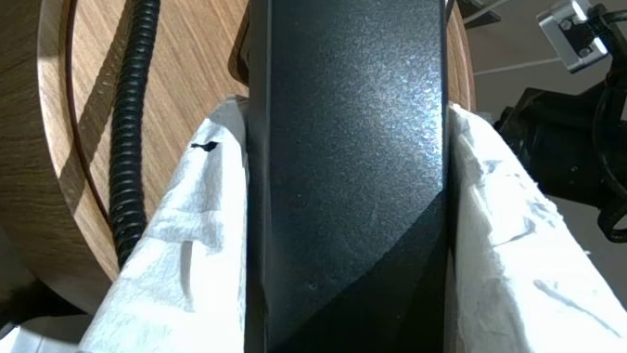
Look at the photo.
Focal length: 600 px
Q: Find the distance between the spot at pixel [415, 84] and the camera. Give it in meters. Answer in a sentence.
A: The spot at pixel [415, 84] appears at a camera distance of 0.096 m.
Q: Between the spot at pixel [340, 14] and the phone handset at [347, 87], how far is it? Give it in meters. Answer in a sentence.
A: The Euclidean distance from the phone handset at [347, 87] to the spot at pixel [340, 14] measures 0.012 m.
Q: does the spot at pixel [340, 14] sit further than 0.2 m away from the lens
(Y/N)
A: N
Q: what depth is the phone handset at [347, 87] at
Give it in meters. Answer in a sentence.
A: Seen from the camera, the phone handset at [347, 87] lies at a depth of 0.095 m.
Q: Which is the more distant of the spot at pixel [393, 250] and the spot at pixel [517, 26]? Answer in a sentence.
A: Of the spot at pixel [393, 250] and the spot at pixel [517, 26], the one with the larger depth is the spot at pixel [517, 26].
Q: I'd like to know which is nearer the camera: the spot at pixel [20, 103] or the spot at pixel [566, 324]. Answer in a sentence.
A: Of the two, the spot at pixel [20, 103] and the spot at pixel [566, 324], the one nearest the camera is the spot at pixel [566, 324].
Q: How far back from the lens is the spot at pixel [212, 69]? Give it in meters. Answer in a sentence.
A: Measured from the camera, the spot at pixel [212, 69] is 0.394 m away.
